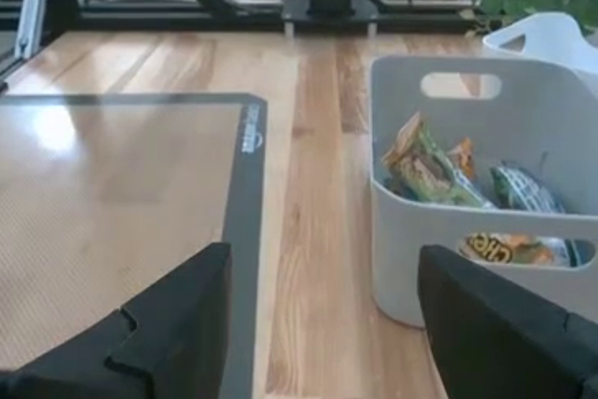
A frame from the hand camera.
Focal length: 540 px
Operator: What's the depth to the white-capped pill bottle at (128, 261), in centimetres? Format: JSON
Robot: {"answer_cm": null}
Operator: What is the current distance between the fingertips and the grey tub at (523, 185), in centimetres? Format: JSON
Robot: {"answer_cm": 27.8}
